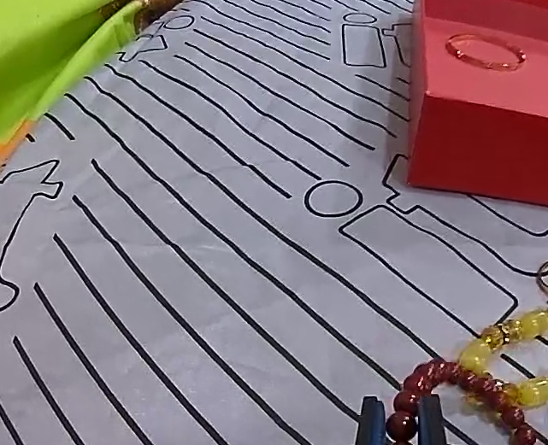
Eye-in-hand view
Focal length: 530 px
Query: distance the spot at pixel column 283, row 440 and the spot at pixel column 38, row 143
Use inches. Number only.
Result: 8.3
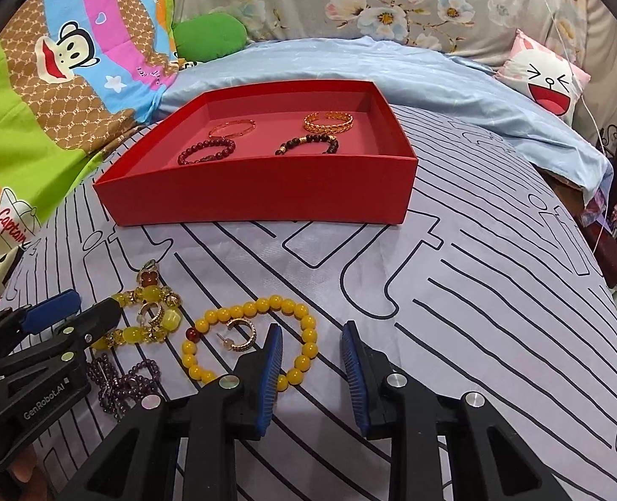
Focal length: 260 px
Query: distance the spot at pixel column 365, row 468 and the spot at pixel column 502, row 242
Use inches. Number only.
Result: 6.9
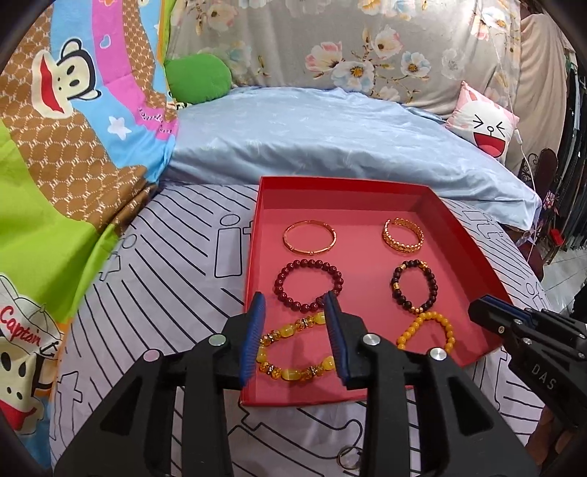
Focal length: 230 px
Query: distance the spot at pixel column 138, row 169 and the spot at pixel column 160, row 80
Use inches. Number only.
Result: 18.4
